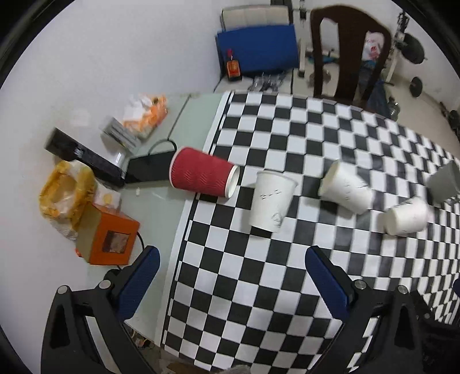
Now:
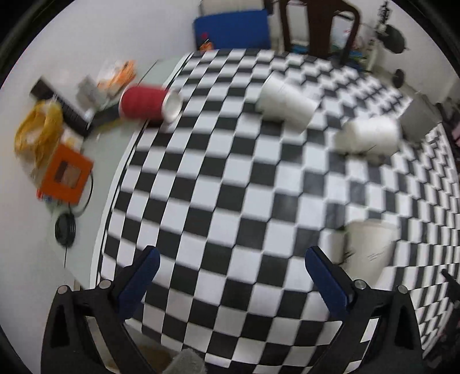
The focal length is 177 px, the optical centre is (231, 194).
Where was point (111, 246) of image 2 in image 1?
[179, 313]
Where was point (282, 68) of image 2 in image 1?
[334, 128]
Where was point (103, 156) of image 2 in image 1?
[151, 218]
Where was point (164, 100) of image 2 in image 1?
[228, 178]
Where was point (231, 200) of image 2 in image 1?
[295, 280]
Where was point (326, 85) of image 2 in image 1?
[374, 151]
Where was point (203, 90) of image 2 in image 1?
[257, 152]
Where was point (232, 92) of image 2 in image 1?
[290, 160]
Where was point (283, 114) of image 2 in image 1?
[342, 203]
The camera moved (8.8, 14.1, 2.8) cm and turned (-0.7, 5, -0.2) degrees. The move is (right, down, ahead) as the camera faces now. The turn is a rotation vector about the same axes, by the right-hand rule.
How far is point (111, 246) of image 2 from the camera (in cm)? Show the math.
In image 1: (179, 313)
Lens distortion: too large to triangulate
Depth by eye ≈ 26.1 cm
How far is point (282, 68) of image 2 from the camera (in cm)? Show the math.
In image 1: (334, 128)
Lens distortion: too large to triangulate
Depth by eye ≈ 33.1 cm
